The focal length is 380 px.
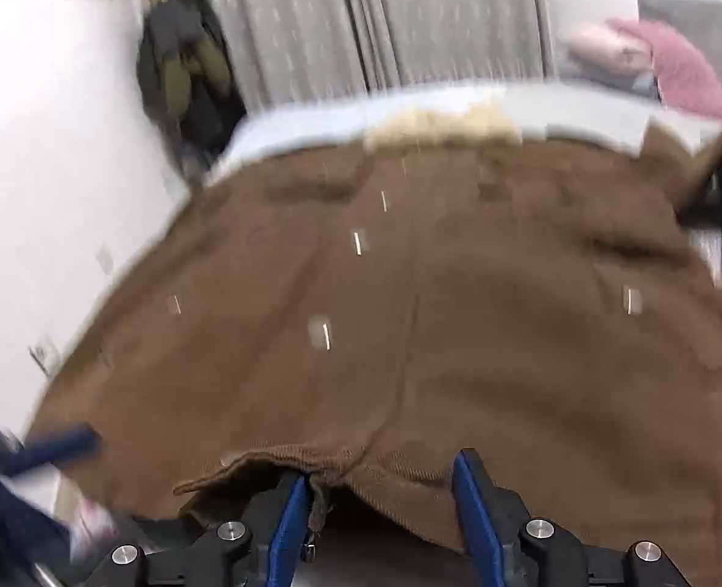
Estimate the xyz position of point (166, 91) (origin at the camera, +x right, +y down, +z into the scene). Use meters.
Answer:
(-0.984, -1.065, 1.534)

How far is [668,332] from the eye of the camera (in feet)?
0.586

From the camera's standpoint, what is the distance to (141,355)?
0.818 feet

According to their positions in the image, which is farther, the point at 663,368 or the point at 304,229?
the point at 304,229

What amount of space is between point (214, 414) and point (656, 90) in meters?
1.751

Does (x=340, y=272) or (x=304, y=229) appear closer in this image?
(x=340, y=272)

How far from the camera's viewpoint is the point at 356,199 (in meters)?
0.407

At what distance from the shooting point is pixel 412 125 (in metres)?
0.572

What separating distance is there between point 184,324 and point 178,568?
23.3 cm

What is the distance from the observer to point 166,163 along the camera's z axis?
5.950 ft

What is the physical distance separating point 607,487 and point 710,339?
0.472ft

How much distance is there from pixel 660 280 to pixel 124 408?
15.48 inches

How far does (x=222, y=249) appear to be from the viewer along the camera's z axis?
0.362 m

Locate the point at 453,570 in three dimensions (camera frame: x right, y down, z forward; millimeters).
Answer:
(39, 119, 128)

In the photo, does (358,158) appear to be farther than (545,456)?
Yes

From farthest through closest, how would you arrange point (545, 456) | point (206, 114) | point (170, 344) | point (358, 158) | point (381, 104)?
point (206, 114) → point (381, 104) → point (358, 158) → point (170, 344) → point (545, 456)

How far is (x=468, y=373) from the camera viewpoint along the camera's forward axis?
0.180 metres

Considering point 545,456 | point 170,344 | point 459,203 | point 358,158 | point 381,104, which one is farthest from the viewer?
point 381,104

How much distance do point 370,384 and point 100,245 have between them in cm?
141.0

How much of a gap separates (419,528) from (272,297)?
0.204 metres

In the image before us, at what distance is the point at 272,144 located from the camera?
2.800 ft

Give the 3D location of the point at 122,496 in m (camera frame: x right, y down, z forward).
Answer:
(-0.134, 0.102, 0.154)

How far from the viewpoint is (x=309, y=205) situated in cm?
41.6
